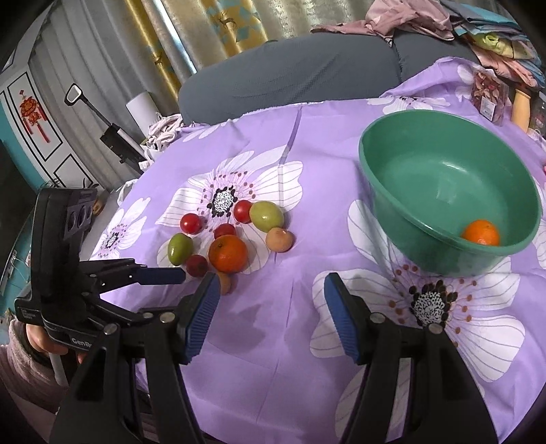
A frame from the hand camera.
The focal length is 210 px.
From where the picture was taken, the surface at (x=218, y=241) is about 21.8 cm away.
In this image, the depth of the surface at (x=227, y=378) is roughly 13.1 cm.
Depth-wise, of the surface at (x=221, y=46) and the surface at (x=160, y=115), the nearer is the surface at (x=221, y=46).
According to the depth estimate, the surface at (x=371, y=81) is 42.5 cm from the camera.
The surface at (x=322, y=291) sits 15.3 cm from the camera.
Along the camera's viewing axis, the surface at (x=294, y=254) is 20.9 cm out.
